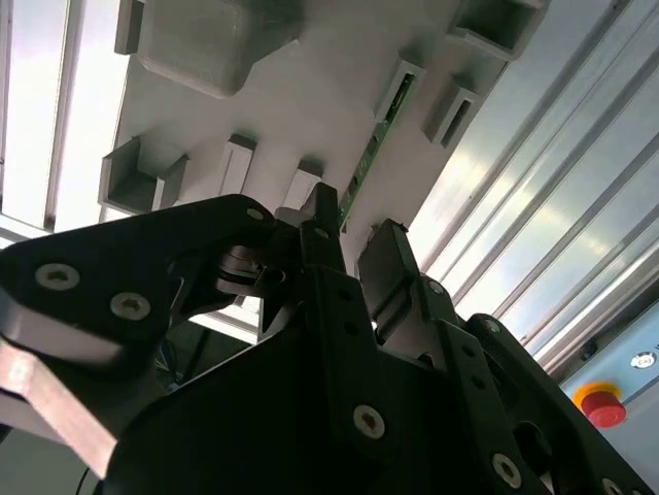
**Depth of the spot at column 89, row 122 minus depth of the spot at column 470, row 440 (mm)?**
Something like 201mm.

**Depth to the spot at column 583, row 184, please. [mm]**
About 277mm from the camera.

**The spot at column 289, row 388 vs the spot at column 201, row 124: is the first one nearer the camera? Write 1 for yes and 0 for no.**
1

**Quick one: the spot at column 87, row 57 or the spot at column 405, row 385, which is farther out from the camera?**
I think the spot at column 87, row 57.

**How far off is the spot at column 87, row 57 from the spot at column 289, row 388 (mm)?**
About 268mm.

